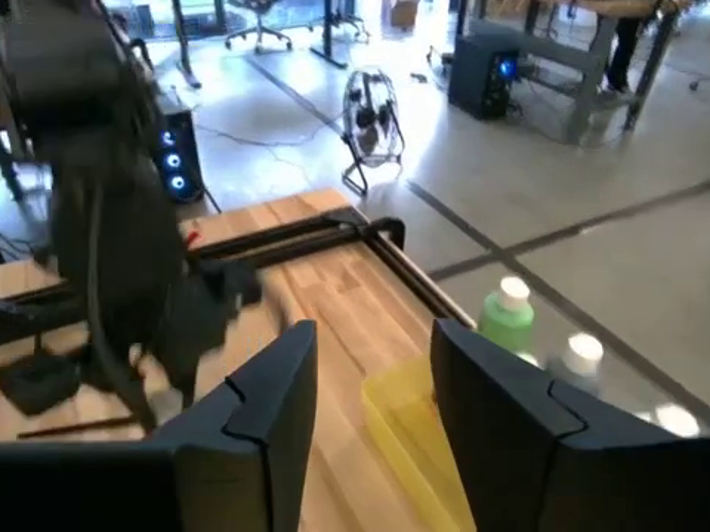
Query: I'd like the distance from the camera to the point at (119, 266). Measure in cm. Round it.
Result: 25 cm
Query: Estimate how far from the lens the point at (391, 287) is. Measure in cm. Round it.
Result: 72 cm
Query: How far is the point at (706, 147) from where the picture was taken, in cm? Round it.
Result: 321 cm
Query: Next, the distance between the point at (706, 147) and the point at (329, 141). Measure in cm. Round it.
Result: 249 cm
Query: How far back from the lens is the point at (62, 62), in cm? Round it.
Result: 26 cm
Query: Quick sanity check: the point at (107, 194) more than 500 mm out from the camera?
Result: no
